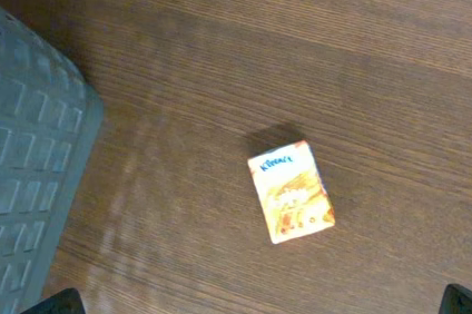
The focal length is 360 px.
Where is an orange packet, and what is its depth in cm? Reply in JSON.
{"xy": [292, 193], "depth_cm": 29.7}
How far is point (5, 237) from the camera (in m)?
0.277
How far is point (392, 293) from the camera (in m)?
0.302
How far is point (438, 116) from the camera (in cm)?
30.7
